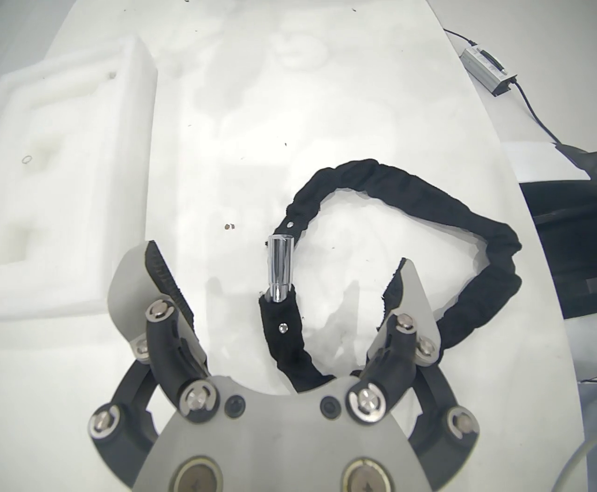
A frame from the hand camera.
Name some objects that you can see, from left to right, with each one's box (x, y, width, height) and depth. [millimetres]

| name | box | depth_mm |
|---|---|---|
| white foam block | [0, 36, 157, 283] | 212 |
| silver power adapter | [460, 45, 56, 51] | 962 |

